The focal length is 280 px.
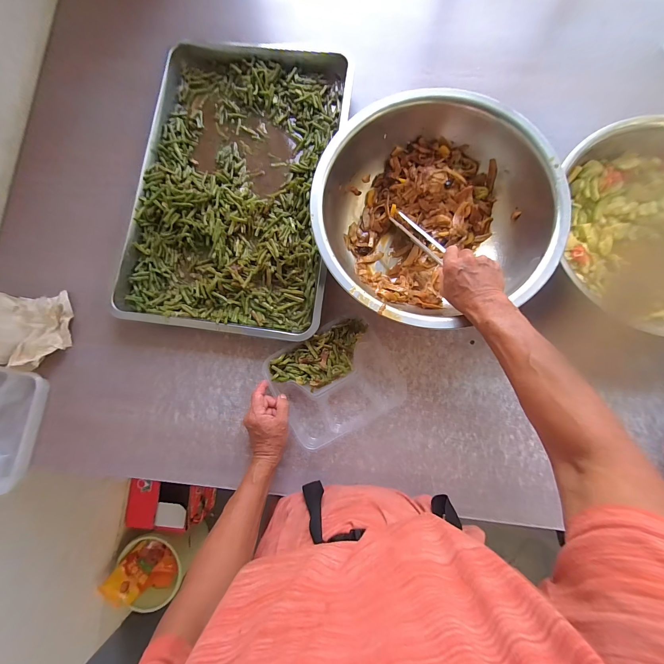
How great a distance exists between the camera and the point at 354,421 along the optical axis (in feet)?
1.691

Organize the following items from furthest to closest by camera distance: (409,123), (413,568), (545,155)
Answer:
(409,123), (545,155), (413,568)

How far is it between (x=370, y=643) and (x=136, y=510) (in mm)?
1196

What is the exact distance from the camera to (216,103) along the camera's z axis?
22.86 inches

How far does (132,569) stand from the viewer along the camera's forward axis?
3.182 feet

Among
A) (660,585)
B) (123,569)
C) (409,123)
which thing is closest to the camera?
(660,585)

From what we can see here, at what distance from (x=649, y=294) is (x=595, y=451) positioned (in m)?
0.449

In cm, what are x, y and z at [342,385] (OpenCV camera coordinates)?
(2.0, 10.0, 52.2)

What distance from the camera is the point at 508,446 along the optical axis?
49.6 centimetres

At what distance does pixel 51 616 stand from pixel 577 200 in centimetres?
174.2

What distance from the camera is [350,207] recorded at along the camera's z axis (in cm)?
54.1

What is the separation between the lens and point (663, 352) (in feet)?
1.639

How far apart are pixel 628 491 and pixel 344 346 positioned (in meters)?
0.363

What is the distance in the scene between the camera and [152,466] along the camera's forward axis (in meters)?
0.528

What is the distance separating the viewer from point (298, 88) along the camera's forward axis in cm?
55.9

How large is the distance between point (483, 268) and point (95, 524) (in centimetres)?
134.4

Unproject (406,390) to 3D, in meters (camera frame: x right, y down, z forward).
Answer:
(0.137, 0.107, 0.517)

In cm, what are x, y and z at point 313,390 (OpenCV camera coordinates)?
(-3.2, 10.3, 49.5)

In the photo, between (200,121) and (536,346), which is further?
(200,121)

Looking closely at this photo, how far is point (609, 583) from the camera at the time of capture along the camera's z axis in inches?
7.10

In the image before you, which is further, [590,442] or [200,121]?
[200,121]

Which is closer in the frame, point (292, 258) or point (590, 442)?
point (590, 442)

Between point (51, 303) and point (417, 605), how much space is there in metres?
0.728
